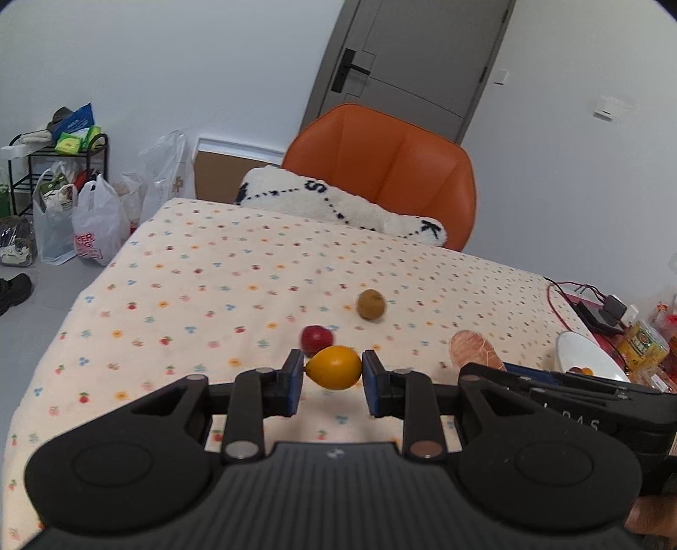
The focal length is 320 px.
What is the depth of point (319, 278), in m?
0.31
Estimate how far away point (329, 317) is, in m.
0.27
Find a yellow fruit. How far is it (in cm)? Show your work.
Position in the image: (334, 367)
Edge pixels: (319, 385), (353, 351)
Apparent size = sqrt((353 - 319)^2 + (385 - 351)^2) = 48 px
Actual size: about 2.4 cm
Depth = focal length * actual size / apparent size = 320 * 2.4 / 48 = 16.0 cm
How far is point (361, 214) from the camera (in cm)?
67.8
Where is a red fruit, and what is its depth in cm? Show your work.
Position in the image: (316, 336)
Edge pixels: (300, 345), (329, 330)
Apparent size = sqrt((329 - 300)^2 + (345 - 330)^2) = 33 px
Actual size: about 2.3 cm
Depth = focal length * actual size / apparent size = 320 * 2.3 / 33 = 22.3 cm
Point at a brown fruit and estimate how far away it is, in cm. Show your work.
Position in the image: (370, 302)
Edge pixels: (371, 289), (371, 320)
Apparent size = 320 - 289 = 31 px
Actual size: about 2.7 cm
Depth = focal length * actual size / apparent size = 320 * 2.7 / 31 = 27.9 cm
